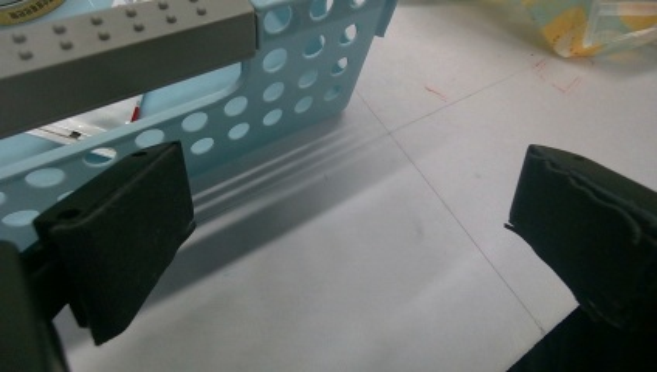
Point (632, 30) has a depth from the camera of 20 centimeters.
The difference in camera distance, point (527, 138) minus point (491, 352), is 5 centimeters.
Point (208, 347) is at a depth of 12 centimeters.
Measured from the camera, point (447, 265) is 14 centimeters away.
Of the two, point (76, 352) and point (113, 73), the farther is point (76, 352).
